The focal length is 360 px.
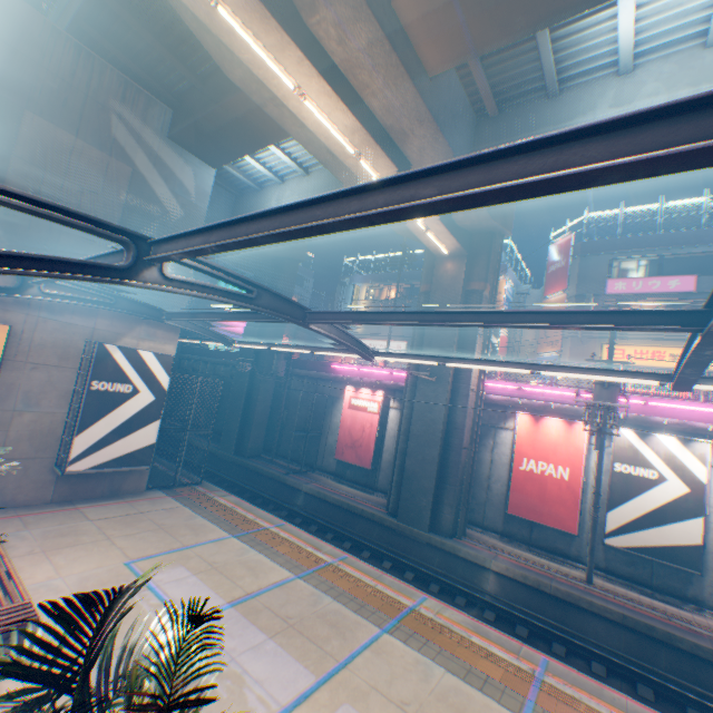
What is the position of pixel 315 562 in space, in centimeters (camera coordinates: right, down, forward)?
(-125, 632, 1095)

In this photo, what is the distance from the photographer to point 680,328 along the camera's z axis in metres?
4.50

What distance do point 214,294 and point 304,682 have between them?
723 centimetres

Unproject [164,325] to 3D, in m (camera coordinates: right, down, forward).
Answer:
(-7.78, -1.24, 14.43)

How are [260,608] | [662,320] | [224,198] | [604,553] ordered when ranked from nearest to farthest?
[662,320], [260,608], [604,553], [224,198]

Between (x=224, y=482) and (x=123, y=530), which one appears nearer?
(x=123, y=530)

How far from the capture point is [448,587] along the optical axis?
1297 cm

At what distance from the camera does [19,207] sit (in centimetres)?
444

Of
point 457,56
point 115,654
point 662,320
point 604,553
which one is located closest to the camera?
point 662,320

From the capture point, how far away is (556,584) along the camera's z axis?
12.3 m

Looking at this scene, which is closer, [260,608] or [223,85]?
[260,608]

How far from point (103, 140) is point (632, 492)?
22.6 metres

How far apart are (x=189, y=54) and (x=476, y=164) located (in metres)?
14.4

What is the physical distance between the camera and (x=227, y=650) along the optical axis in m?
6.88

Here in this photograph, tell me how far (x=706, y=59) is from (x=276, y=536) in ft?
59.2

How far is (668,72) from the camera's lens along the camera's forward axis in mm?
9250

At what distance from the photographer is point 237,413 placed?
23.9 m

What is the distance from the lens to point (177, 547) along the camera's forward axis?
409 inches

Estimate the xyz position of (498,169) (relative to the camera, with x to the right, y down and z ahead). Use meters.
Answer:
(1.00, -1.32, 2.52)

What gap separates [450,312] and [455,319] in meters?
0.15

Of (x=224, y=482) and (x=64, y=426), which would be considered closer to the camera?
(x=64, y=426)

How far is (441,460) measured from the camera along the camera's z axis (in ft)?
51.5

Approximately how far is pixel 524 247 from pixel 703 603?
52.5 meters
